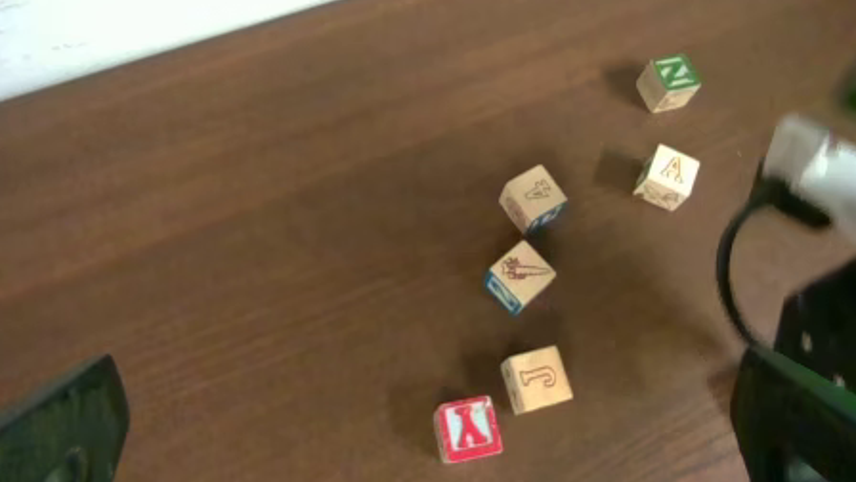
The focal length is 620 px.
the red-marked cube_width:
0.03 m
the red-marked cube camera distance:
0.34 m
